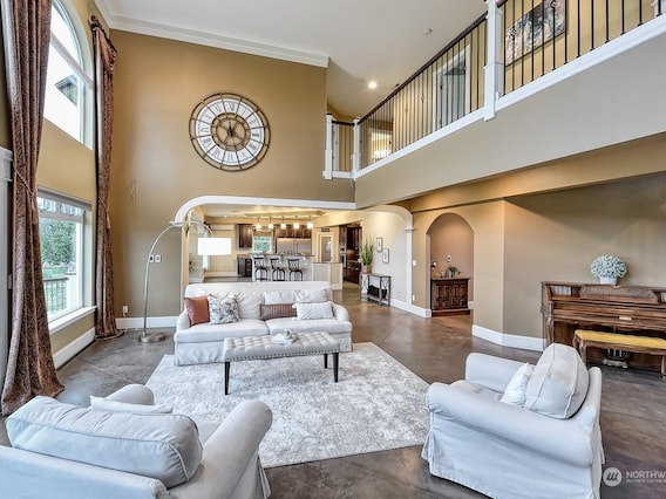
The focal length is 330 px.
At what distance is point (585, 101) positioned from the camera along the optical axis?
266 centimetres

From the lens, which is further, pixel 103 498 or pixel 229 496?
pixel 229 496

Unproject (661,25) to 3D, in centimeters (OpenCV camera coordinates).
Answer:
(213, -146, 222)

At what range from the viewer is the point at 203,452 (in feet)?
4.74

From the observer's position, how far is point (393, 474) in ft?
7.42

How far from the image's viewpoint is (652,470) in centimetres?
240

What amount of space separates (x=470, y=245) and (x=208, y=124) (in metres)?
6.46

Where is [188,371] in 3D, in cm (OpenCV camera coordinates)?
(-178, 150, 393)

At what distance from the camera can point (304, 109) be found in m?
6.59

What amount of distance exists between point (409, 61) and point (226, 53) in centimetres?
368

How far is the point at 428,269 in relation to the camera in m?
7.40

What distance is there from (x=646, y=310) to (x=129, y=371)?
20.7 ft

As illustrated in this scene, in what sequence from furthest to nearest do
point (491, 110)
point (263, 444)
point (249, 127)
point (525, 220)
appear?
point (249, 127) → point (525, 220) → point (491, 110) → point (263, 444)

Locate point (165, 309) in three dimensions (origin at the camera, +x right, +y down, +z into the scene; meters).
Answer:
(-3.09, 1.11, 5.92)

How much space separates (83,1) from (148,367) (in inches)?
207

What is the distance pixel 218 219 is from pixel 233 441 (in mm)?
13139

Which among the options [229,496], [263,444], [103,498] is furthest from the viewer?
[263,444]

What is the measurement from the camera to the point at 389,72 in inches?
286

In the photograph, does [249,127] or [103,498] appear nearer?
[103,498]

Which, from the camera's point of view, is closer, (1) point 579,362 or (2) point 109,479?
(2) point 109,479

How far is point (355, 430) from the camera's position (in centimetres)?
278

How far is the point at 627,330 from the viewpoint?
4517 mm

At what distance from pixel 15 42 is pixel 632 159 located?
6.15 m
